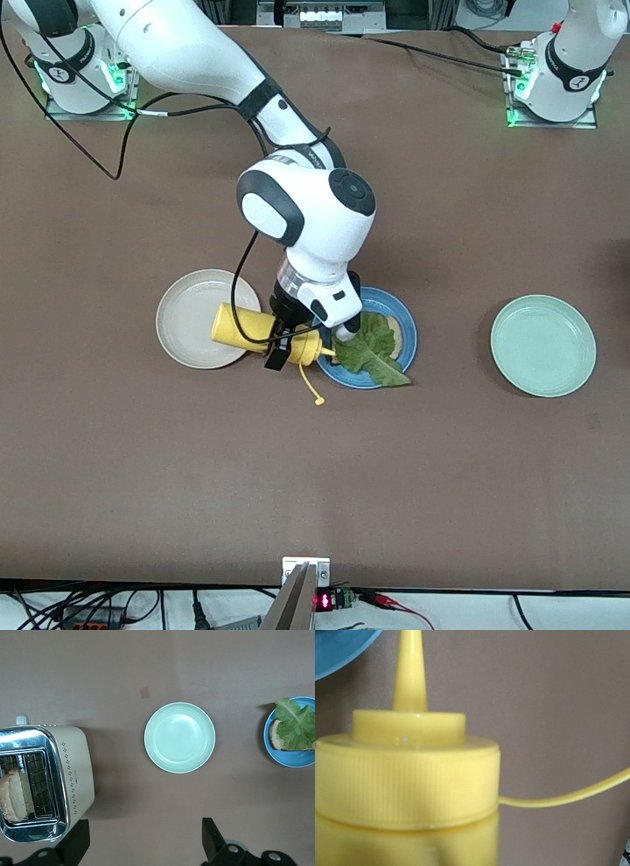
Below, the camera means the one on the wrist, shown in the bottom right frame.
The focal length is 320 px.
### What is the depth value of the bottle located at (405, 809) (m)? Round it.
about 0.07m

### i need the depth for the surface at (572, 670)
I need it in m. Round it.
about 0.31m

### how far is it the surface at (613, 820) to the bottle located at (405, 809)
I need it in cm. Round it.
about 46cm

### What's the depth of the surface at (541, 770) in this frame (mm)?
about 350mm

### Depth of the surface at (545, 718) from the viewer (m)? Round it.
about 0.32m

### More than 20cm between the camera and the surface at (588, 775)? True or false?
true

